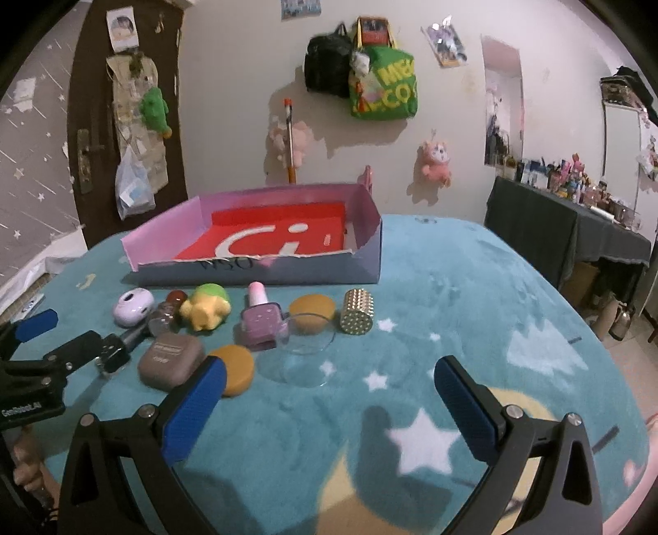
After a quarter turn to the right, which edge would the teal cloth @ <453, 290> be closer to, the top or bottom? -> Bottom
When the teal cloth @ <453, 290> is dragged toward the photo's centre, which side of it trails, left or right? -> Right
